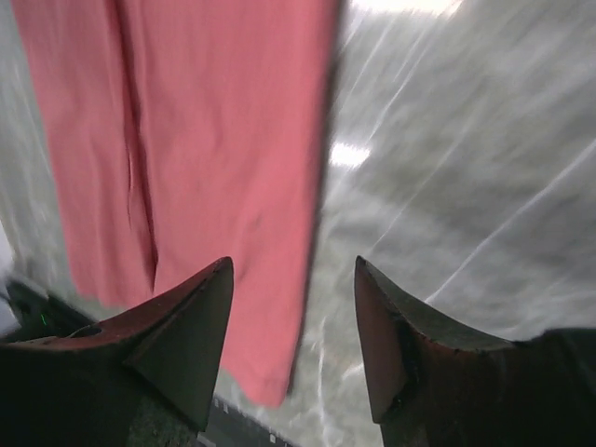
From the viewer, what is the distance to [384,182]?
0.602 ft

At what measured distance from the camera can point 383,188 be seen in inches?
7.29

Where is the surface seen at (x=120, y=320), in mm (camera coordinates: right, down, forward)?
(-43, 23, 85)

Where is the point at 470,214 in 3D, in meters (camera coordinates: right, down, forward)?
(0.076, -0.003, 0.169)

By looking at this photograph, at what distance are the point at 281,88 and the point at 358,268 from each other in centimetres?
10.1

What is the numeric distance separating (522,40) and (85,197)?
33.0 centimetres

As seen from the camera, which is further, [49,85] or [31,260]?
[31,260]

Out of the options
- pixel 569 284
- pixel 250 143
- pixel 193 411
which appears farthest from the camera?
pixel 250 143

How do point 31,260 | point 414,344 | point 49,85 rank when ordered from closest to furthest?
point 414,344 < point 49,85 < point 31,260

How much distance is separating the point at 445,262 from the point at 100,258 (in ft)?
0.982

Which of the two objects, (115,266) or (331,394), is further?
(115,266)

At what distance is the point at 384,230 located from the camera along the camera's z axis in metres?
0.194

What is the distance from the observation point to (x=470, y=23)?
14.2 cm

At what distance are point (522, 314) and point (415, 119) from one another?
0.106 m

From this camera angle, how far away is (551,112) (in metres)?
0.140

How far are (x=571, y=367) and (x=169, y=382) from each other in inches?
3.02

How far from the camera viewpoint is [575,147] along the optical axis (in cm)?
14.0

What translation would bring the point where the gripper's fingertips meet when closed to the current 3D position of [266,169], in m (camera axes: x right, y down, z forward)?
(-0.016, -0.048, 0.057)

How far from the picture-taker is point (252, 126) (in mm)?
200

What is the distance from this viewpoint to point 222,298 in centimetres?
12.9

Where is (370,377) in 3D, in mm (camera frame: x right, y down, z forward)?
(20, 48, 112)

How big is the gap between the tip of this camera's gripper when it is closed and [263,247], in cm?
9.1

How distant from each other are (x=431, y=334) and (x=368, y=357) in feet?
0.144

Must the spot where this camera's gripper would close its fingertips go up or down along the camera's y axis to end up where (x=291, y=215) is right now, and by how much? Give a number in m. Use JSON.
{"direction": "up", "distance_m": 0.022}

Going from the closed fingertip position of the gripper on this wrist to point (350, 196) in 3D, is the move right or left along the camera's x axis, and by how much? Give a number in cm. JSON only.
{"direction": "right", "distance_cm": 2.9}

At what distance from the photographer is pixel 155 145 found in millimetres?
250
